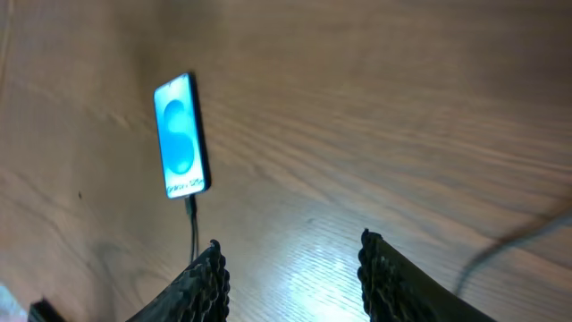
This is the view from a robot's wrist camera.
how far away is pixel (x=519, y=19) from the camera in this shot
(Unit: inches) ~9 inches
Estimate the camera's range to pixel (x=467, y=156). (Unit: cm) ~23 centimeters
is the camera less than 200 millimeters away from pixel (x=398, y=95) no
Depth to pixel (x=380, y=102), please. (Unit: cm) ~27 centimeters
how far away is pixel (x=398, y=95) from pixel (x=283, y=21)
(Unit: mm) ~152 millimeters
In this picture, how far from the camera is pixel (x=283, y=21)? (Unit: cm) ~32 centimeters
